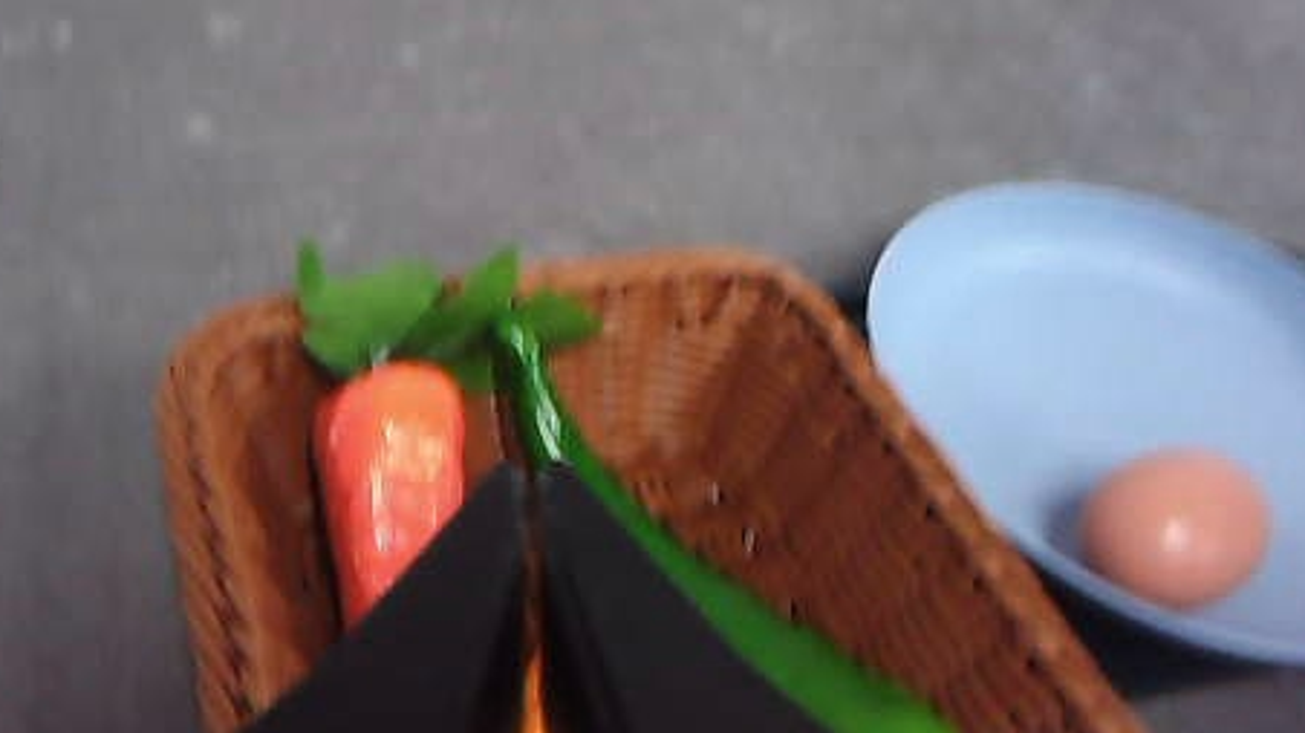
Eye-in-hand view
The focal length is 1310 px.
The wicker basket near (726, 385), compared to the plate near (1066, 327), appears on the left side in the image.
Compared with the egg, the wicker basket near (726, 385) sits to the left in the photo.
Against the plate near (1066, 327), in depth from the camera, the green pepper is closer.
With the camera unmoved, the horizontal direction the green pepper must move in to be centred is left.
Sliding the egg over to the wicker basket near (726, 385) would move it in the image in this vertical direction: up.
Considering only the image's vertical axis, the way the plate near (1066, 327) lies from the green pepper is up.
